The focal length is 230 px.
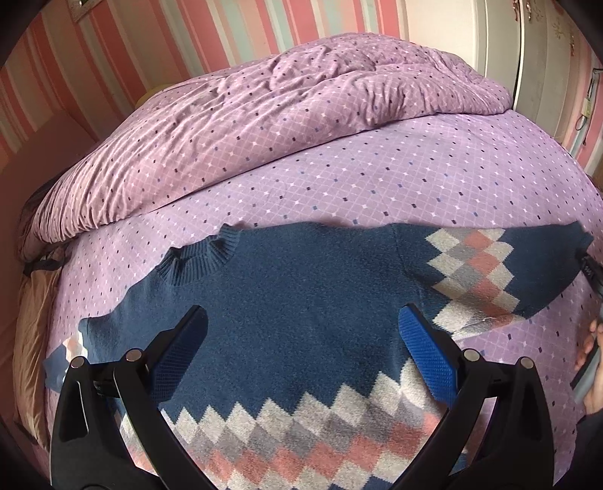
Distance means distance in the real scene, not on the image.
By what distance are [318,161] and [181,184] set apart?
0.308 metres

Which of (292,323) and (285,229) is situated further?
(285,229)

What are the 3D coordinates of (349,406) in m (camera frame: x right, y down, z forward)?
(0.053, 0.181, 0.207)

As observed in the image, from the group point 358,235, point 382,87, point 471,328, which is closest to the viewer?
point 471,328

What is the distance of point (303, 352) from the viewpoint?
0.252 meters

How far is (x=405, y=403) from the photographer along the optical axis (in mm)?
190

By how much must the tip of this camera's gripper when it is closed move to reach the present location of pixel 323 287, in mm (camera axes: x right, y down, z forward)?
(28, 21, 159)

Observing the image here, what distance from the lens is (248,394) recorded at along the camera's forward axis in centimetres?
23.3

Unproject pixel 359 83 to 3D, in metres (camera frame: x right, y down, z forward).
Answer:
(0.138, -0.374, 0.446)

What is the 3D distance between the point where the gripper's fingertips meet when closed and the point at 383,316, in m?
0.159

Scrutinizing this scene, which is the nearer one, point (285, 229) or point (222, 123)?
point (285, 229)

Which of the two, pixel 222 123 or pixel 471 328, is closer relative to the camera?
pixel 471 328

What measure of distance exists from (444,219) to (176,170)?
0.540m

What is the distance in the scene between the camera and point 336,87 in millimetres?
460

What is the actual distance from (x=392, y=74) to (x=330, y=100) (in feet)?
0.660

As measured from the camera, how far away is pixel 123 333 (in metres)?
0.315

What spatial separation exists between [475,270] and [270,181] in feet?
1.308

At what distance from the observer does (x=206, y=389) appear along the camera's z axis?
24.3 cm

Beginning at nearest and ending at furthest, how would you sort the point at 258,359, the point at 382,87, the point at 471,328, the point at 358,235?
the point at 471,328 < the point at 258,359 < the point at 358,235 < the point at 382,87

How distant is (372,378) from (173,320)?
29.5 centimetres

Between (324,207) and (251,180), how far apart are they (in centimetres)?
18.2

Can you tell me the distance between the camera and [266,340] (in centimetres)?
27.0

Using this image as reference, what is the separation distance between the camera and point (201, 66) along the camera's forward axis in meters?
0.953

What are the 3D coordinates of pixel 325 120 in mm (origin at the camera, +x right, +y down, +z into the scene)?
(53, -261, 451)

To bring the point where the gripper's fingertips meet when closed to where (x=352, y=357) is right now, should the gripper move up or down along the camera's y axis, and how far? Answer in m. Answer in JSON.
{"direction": "down", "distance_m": 0.096}

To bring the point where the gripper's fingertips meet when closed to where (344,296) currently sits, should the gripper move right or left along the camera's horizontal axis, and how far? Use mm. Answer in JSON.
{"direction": "right", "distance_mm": 53}

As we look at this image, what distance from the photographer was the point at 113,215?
0.474m
